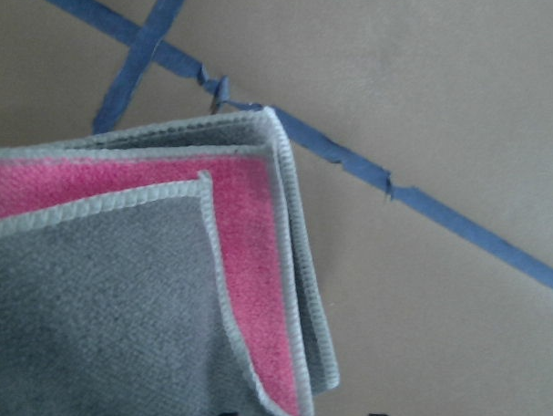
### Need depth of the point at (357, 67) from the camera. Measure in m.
about 0.205 meters

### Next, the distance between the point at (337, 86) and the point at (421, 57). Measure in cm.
about 4.8 centimeters

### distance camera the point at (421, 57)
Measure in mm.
about 213 millimeters

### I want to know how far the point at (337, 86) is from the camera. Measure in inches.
about 8.0 inches

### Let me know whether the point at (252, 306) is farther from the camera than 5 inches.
yep

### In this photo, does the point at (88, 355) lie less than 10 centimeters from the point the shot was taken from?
nope

